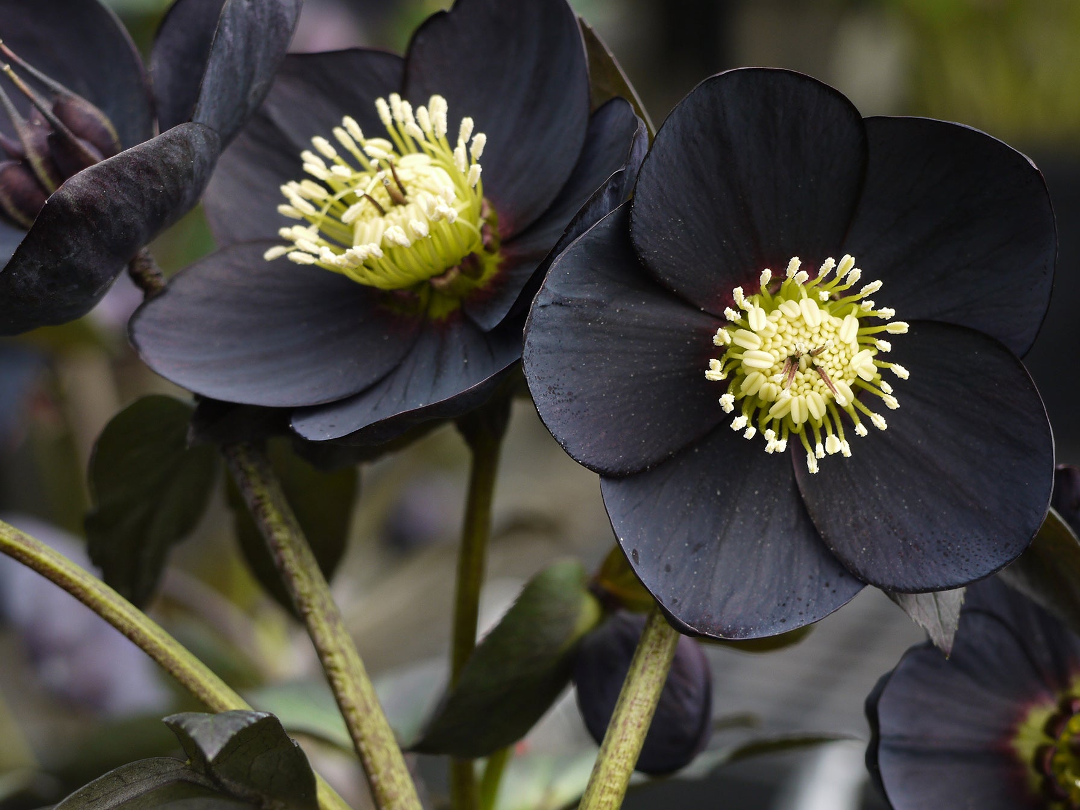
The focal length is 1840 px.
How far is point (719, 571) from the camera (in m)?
0.216
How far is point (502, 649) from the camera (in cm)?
24.4
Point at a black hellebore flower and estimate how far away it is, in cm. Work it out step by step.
Location: (805, 356)
Edges: (751, 633), (850, 104)
Span in the image = √((850 - 751)² + (633 - 104)²) = 538 px
Actual span ≈ 6.4 cm
Distance = focal length × actual span / span in the image = 1840 × 6.4 / 538 = 21.9 cm
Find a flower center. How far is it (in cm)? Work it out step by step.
Location: (396, 204)
Edges: (283, 191), (495, 219)
Span in the image = √((495 - 283)² + (219 - 191)²) = 214 px
Actual span ≈ 2.9 cm
Distance = focal length × actual span / span in the image = 1840 × 2.9 / 214 = 24.9 cm
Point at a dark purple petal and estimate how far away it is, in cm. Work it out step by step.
Location: (268, 330)
Edges: (132, 323), (414, 340)
Span in the image = √((414 - 132)² + (340 - 323)²) = 283 px
Actual span ≈ 3.7 cm
Distance = focal length × actual span / span in the image = 1840 × 3.7 / 283 = 24.1 cm
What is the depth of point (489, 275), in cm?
24.6
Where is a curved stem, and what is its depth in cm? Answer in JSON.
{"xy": [108, 610], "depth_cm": 22.2}
